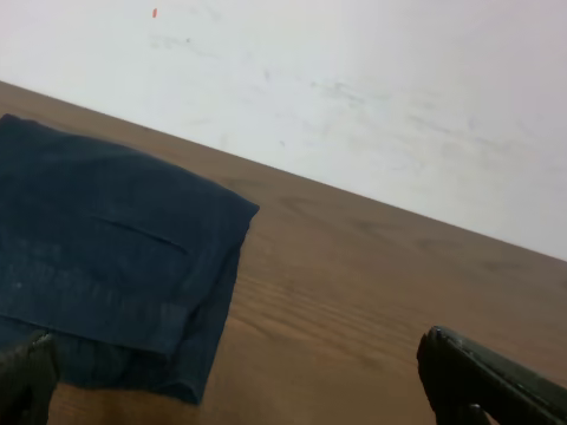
distance from fingertips to the garment at (44, 230) (meters) ... 0.24
